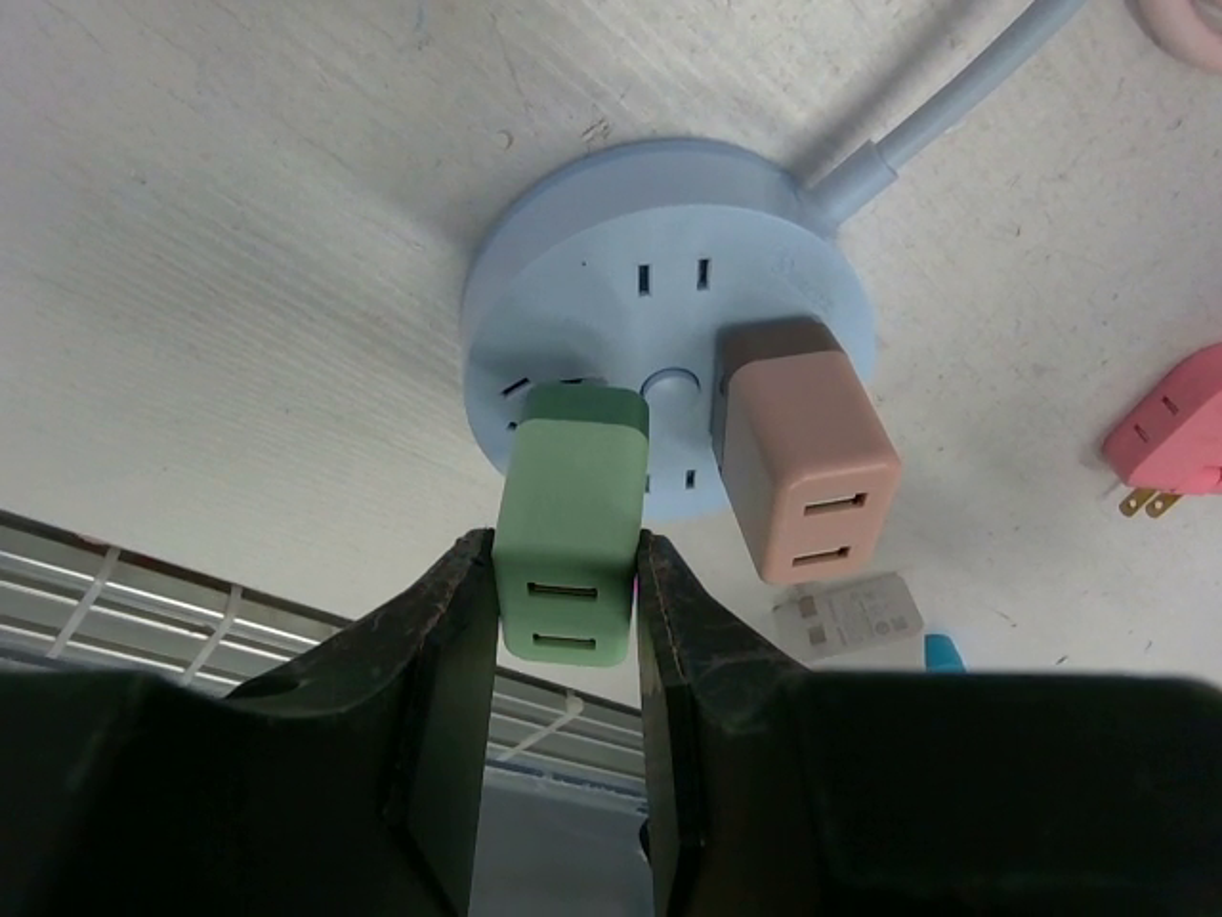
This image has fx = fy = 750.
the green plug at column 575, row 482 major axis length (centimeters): 6
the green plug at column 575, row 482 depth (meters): 0.14
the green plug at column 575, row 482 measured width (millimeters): 26
